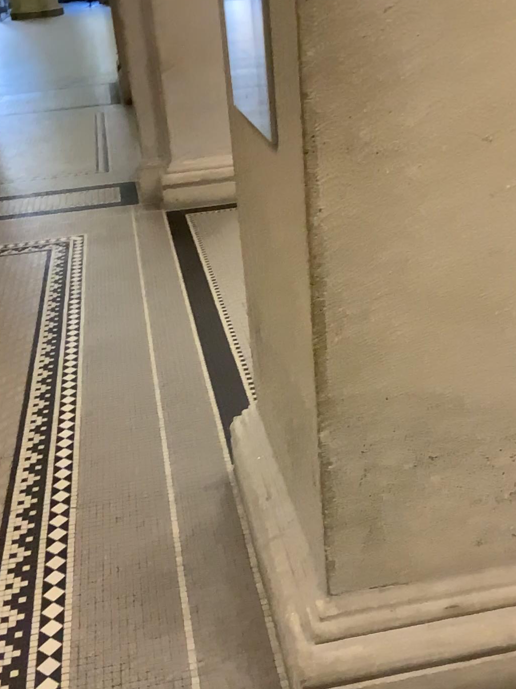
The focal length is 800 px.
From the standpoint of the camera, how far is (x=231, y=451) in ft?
8.63

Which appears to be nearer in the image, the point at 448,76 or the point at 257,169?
the point at 448,76

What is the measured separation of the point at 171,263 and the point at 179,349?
3.49 ft

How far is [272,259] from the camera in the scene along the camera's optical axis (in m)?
1.69

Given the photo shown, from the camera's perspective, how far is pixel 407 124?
1.25 m

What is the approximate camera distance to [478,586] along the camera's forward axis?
5.51 feet

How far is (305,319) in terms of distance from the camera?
1.37 meters

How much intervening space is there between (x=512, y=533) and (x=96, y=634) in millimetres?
1046

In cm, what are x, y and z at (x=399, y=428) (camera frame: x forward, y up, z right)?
(150, -16, 27)

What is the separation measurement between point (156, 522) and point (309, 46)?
5.23 ft

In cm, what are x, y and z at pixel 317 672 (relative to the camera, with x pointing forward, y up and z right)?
(162, -67, 12)

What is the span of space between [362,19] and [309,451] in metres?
0.76

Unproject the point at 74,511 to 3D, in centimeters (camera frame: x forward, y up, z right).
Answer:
(244, -51, -57)

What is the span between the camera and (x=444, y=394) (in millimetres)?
1487

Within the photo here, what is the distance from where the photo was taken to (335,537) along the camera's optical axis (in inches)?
63.9

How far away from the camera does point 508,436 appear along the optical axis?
1559 millimetres

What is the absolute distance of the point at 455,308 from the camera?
55.6 inches

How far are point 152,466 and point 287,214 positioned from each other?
54.6 inches

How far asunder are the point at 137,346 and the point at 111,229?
5.47 feet
